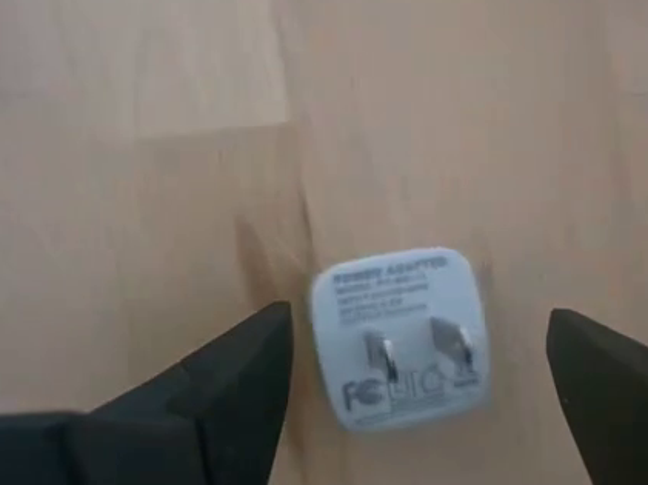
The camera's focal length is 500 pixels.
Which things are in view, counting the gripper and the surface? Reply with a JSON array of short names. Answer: ["power adapter", "gripper fingers", "wooden surface"]
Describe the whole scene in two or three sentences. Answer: A white power adapter with rounded corners lies on a light wooden surface, its two metal prongs facing the camera and grey printing on its face. Two dark gripper fingers reach in from the lower left and lower right, on either side of it. The picture is slightly blurry, and the rest of the surface is clear.
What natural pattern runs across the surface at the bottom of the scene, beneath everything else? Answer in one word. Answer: Woodgrain
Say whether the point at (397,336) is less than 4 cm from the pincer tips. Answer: Yes
